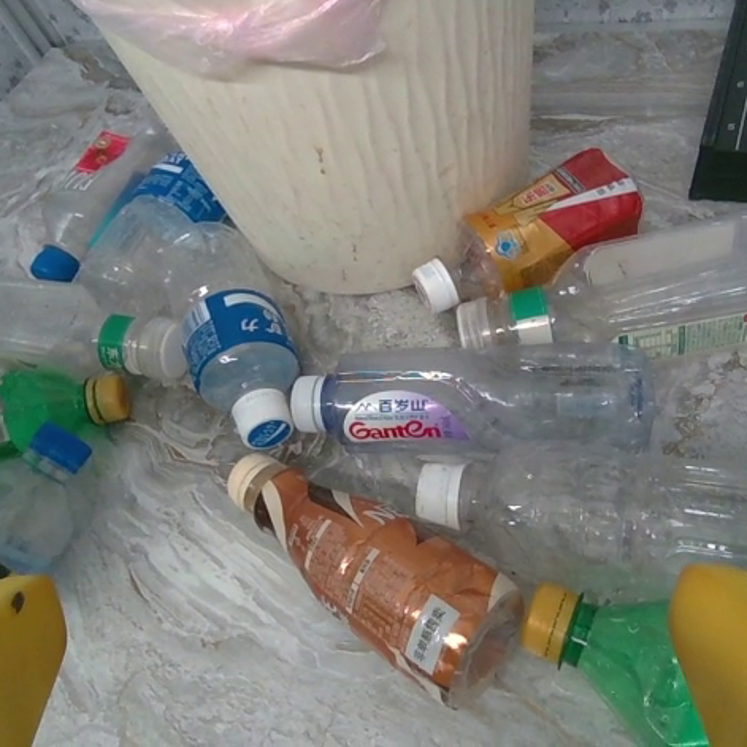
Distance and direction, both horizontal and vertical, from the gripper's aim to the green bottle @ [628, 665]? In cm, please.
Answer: right 9.9, down 12.6
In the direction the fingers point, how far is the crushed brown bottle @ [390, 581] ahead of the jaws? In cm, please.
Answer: 12.3
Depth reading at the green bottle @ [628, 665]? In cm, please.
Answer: 22.9
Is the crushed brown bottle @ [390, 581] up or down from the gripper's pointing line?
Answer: down
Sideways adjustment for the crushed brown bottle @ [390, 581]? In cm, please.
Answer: right 1.2
